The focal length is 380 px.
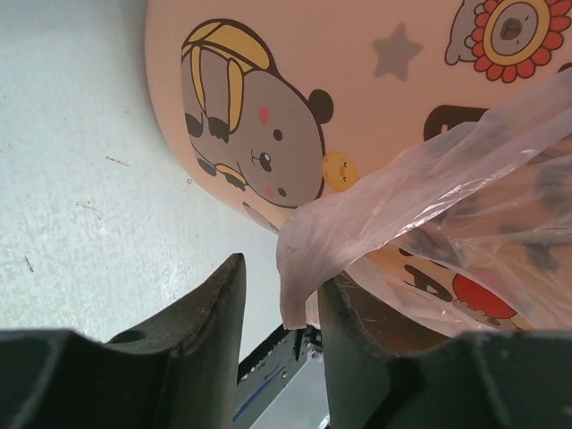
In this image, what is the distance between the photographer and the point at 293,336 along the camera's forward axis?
53.1 centimetres

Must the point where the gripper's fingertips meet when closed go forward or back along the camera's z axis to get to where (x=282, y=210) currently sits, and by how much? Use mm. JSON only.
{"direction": "forward", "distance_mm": 22}

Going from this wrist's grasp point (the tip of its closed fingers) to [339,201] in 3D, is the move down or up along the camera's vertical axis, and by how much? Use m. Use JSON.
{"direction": "up", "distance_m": 0.022}

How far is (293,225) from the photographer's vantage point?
0.126 meters

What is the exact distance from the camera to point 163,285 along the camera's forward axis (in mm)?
274

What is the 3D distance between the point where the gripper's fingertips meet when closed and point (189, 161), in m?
0.091

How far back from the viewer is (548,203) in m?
0.096

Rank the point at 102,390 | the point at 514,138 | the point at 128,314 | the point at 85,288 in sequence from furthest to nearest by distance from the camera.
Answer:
the point at 128,314 > the point at 85,288 > the point at 514,138 > the point at 102,390

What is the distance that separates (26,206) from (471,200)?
7.23 inches

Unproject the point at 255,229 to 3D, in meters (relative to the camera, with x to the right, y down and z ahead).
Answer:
(-0.028, 0.013, 0.348)

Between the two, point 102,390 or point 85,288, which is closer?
point 102,390

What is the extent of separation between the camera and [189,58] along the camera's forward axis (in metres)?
0.161

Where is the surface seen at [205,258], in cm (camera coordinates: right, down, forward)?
(-6.4, 3.5, 30.4)

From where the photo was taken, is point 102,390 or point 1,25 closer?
point 102,390

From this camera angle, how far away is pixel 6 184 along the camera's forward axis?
0.164 m

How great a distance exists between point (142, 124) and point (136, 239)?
0.072 m

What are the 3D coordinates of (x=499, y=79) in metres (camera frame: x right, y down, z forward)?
(0.052, -0.033, 0.094)

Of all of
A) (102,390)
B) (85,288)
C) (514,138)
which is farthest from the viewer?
(85,288)

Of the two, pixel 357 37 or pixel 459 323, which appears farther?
pixel 459 323

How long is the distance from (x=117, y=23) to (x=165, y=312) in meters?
0.151

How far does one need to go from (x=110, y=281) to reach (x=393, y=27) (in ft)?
0.685

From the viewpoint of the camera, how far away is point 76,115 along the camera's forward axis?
178 mm

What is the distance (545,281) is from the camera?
0.335 feet

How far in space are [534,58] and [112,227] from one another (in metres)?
0.208

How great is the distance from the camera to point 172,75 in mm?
177

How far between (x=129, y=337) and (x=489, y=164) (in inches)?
3.61

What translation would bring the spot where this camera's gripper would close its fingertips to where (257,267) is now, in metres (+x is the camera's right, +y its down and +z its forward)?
(-0.026, 0.034, 0.230)
